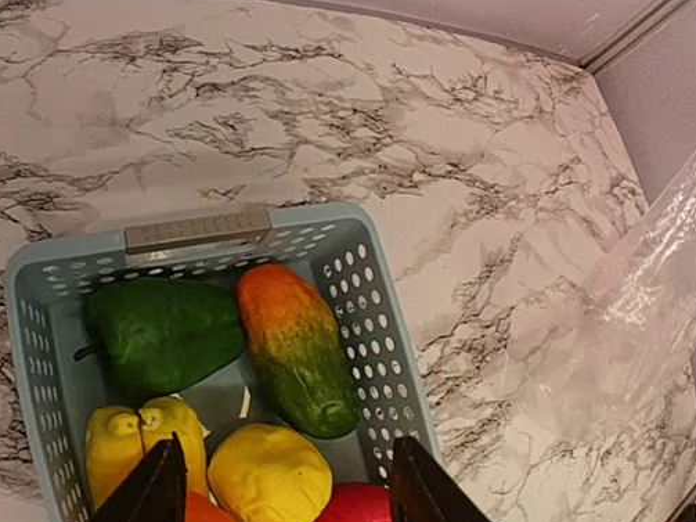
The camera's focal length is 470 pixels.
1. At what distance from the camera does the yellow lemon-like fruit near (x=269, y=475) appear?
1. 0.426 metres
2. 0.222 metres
2
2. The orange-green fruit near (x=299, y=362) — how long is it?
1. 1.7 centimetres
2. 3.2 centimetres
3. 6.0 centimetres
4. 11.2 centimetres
4
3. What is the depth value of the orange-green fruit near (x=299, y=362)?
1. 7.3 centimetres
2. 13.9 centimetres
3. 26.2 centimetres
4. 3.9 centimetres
3
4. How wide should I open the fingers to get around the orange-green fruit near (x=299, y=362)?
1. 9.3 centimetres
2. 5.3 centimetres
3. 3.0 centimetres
2
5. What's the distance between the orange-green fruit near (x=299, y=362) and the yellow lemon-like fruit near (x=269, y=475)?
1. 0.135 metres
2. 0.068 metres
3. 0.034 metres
2
